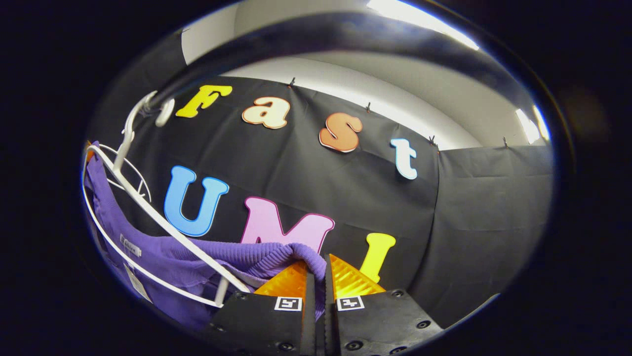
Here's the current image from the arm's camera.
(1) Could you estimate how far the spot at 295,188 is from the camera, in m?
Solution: ~0.575m
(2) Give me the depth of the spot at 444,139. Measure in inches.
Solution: ~43.5in
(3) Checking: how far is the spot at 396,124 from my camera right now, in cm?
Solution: ~88.0cm
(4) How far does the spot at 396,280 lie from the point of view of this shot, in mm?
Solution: ~492mm
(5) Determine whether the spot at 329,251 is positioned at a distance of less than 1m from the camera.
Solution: Yes
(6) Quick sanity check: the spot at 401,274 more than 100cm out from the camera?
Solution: No
